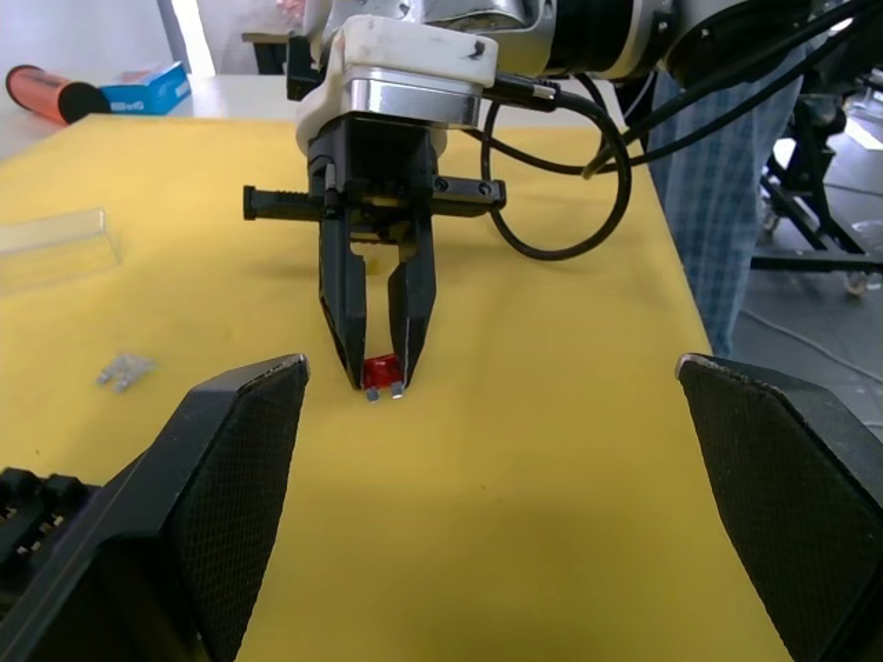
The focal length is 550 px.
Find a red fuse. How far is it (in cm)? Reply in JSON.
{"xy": [381, 373], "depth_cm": 22.0}
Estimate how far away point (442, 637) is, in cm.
14.1
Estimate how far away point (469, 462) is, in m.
0.191
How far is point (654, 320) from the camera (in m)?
0.258
